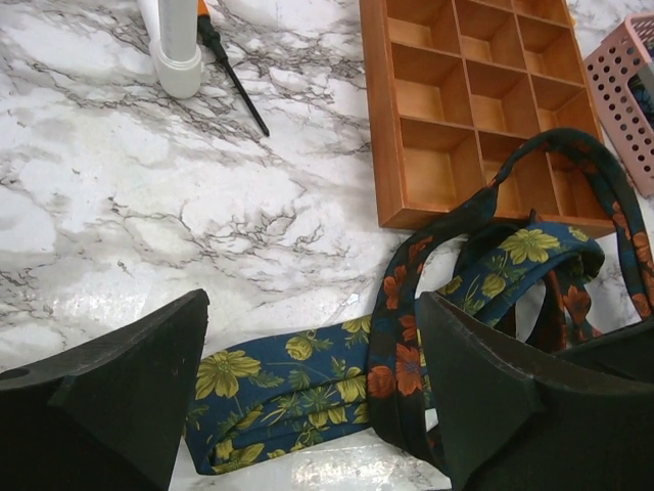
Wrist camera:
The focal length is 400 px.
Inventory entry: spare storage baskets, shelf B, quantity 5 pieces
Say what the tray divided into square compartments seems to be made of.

The tray seems to be made of wood.

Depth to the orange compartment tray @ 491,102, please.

46.4cm

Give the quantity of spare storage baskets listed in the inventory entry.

5 pieces

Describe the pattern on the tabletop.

Grey marble-like veining on white

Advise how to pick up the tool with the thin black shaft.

Grip it by the handle

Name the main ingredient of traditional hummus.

Chickpeas

